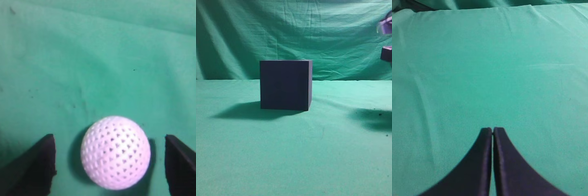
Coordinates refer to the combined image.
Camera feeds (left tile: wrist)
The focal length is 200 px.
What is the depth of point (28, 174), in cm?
7.7
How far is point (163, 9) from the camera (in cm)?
13.4
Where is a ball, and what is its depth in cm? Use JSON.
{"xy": [116, 152], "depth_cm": 10.5}
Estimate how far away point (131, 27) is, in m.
0.13
